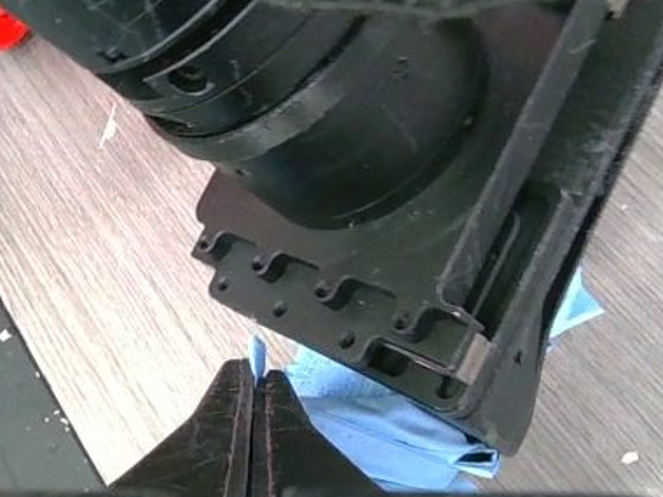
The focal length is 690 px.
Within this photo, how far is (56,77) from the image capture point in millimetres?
361

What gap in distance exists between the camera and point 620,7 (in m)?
0.154

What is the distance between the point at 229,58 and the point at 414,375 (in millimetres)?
72

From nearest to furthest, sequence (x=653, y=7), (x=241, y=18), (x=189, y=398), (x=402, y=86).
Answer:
(x=241, y=18)
(x=402, y=86)
(x=653, y=7)
(x=189, y=398)

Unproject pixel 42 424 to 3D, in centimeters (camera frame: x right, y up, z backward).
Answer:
(-14.2, -8.6, -31.8)

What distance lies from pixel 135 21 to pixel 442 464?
0.122 meters

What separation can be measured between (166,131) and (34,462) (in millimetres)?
261

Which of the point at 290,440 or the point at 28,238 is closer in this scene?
the point at 290,440

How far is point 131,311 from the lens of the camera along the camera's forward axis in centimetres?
32.0

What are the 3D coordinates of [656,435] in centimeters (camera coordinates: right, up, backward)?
(11.9, -6.9, -25.8)

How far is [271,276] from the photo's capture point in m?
0.152

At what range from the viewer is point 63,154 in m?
0.349

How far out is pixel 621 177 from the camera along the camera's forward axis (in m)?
0.281

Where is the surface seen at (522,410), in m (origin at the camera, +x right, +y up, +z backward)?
(0.053, -0.046, -0.194)

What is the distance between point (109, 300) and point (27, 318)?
0.160ft

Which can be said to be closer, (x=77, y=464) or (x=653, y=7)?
(x=653, y=7)

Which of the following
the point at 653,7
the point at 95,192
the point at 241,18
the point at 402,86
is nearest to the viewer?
the point at 241,18

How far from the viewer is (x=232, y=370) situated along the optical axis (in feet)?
0.445

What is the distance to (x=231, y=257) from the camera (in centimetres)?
16.3

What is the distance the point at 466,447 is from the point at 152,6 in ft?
0.401

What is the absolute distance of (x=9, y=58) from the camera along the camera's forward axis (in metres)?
0.371

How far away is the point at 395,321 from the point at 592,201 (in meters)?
0.061
